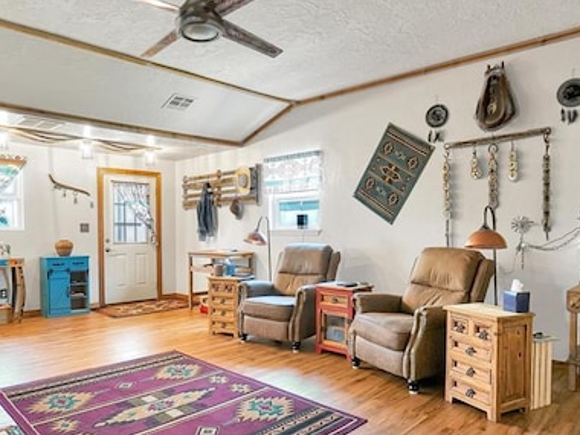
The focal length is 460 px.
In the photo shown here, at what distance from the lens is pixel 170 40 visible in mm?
2993

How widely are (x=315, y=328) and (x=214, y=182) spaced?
3.28 metres

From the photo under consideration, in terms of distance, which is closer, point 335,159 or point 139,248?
point 335,159

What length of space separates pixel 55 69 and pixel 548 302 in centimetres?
475

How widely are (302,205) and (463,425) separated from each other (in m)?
3.52

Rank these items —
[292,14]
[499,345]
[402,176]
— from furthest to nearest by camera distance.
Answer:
[402,176]
[292,14]
[499,345]

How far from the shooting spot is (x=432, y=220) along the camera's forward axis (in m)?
4.67

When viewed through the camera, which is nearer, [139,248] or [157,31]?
[157,31]

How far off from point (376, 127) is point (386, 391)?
288 centimetres

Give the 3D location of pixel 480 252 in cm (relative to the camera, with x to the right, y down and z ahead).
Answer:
(168, 32, 409)

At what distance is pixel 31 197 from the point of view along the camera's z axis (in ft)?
20.4

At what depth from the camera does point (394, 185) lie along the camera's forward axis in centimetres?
495

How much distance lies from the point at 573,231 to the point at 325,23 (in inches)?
103

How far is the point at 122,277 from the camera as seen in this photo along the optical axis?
7.14 meters

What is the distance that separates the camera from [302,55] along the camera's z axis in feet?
14.1

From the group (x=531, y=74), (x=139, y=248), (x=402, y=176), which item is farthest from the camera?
(x=139, y=248)

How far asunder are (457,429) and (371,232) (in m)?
2.64

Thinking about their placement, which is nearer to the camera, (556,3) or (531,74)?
(556,3)

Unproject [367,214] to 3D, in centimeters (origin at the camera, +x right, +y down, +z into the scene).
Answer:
(86, -3, 520)

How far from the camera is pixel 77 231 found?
664 cm

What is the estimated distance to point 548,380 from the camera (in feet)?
10.4

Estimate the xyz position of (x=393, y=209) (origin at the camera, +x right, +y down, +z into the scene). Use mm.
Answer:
(1103, -75, 4969)

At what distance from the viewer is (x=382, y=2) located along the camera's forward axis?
327 centimetres
